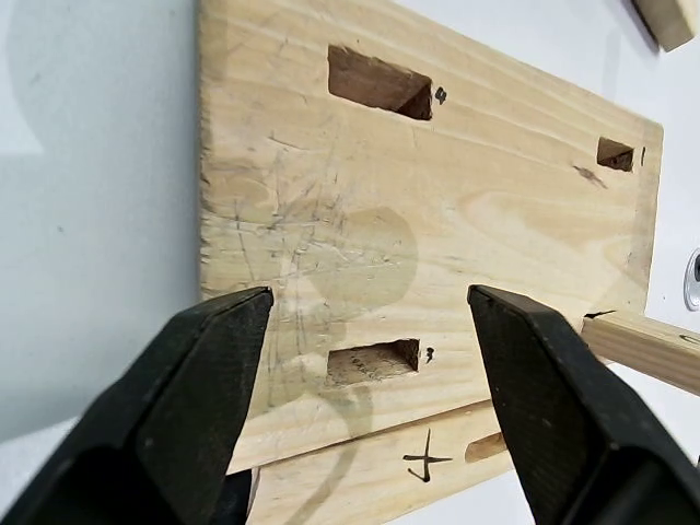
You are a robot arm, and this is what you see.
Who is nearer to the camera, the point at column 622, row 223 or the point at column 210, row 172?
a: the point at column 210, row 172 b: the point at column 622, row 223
a: the point at column 210, row 172

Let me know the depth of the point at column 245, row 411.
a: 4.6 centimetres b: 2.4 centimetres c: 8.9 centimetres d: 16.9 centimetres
c: 8.9 centimetres

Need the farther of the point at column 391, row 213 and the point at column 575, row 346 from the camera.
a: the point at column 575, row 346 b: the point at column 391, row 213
b: the point at column 391, row 213

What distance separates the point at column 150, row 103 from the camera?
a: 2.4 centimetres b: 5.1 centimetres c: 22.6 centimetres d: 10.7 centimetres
d: 10.7 centimetres

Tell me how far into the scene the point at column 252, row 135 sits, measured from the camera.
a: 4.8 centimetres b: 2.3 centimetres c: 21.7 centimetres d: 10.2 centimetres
d: 10.2 centimetres

